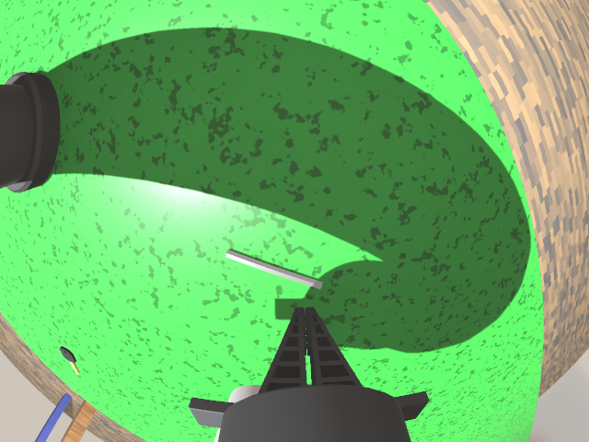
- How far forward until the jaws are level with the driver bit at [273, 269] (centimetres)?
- Still 0.7 centimetres.
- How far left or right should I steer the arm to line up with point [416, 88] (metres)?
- It comes to 0.059 metres to the right.
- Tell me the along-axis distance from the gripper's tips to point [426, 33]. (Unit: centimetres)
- About 1.5 centimetres along the axis.
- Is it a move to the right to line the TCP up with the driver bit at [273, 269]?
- No.
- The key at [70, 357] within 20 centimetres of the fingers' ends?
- No.
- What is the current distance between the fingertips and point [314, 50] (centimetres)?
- 14.5 centimetres away.
